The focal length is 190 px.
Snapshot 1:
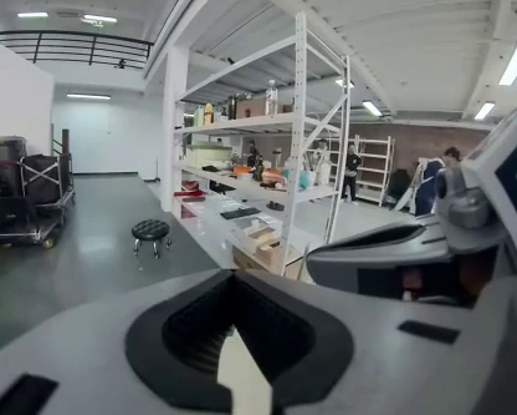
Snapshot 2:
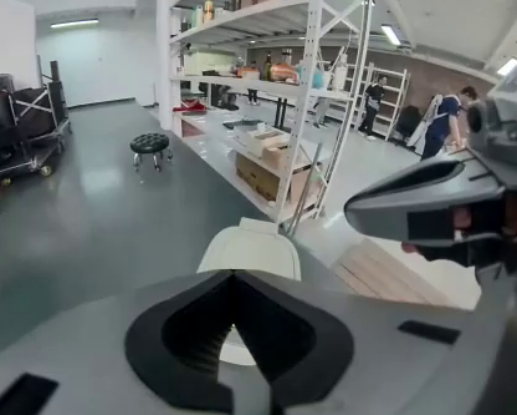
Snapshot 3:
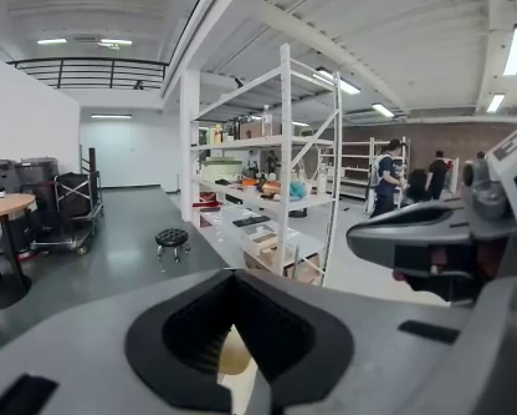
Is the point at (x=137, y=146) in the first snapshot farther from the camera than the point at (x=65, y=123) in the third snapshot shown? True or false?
true
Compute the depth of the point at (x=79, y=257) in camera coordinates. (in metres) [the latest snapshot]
1.45 m
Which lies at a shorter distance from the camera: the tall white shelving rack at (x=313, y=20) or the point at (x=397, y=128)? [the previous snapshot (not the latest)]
the tall white shelving rack at (x=313, y=20)
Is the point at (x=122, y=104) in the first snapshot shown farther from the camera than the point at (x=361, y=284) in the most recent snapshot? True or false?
true
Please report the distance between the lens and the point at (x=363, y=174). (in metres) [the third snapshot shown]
5.48 m
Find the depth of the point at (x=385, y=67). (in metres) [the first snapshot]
2.36 m
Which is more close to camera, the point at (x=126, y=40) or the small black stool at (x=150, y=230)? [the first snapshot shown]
the small black stool at (x=150, y=230)
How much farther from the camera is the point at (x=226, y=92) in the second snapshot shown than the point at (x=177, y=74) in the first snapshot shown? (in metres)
1.00 m
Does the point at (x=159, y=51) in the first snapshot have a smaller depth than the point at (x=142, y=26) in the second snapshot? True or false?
true
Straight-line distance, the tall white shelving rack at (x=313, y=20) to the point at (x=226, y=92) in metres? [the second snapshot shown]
2.77 m
